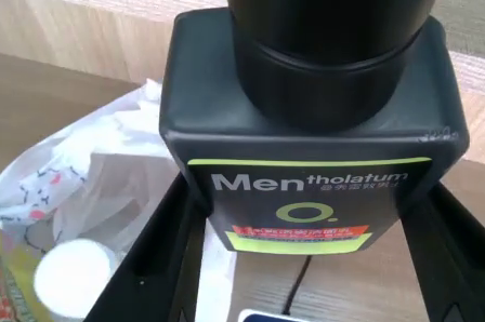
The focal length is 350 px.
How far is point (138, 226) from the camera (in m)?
0.386
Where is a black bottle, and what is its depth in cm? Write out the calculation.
Position in the image: (315, 133)
Endpoints: (160, 122), (464, 122)
Span in the image = 464 − 160 = 304 px
Actual span ≈ 6.3 cm
Depth = focal length × actual span / span in the image = 350 × 6.3 / 304 = 7.3 cm
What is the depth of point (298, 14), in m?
0.048
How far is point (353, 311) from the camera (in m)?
0.356
